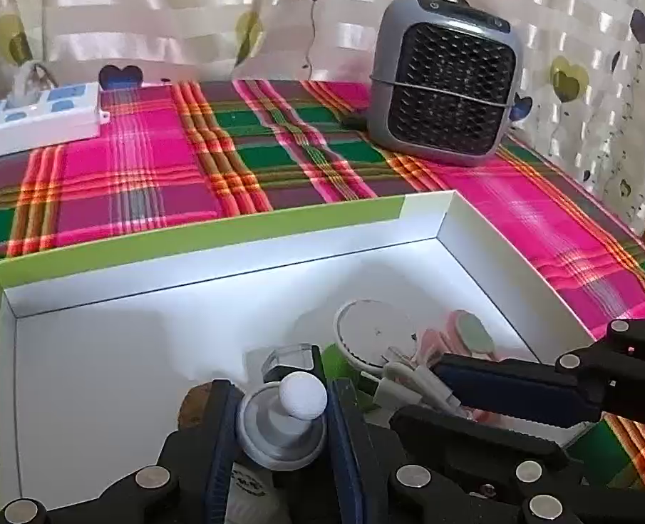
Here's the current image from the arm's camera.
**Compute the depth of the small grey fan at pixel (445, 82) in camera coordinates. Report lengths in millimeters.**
approximately 309 mm

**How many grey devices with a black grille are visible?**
One

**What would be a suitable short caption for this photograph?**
Robot grippers working over an open box

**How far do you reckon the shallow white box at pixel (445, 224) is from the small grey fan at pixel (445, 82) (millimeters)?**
approximately 131 mm

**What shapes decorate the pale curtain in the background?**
Hearts

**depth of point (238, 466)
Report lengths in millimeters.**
approximately 115 mm

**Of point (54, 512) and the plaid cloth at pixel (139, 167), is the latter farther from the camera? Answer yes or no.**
yes

